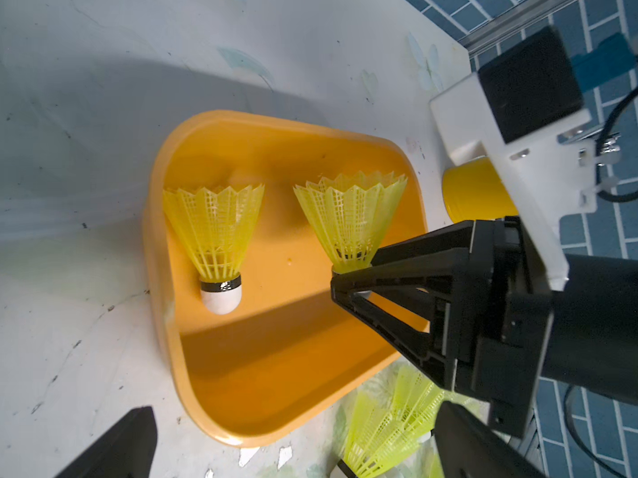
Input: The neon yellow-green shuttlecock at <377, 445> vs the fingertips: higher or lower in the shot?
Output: lower
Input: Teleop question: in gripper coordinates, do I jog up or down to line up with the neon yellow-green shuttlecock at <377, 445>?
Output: down
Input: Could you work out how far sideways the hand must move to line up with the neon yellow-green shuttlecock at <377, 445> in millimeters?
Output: 75 right
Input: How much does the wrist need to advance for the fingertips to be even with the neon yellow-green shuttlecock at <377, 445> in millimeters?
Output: 101
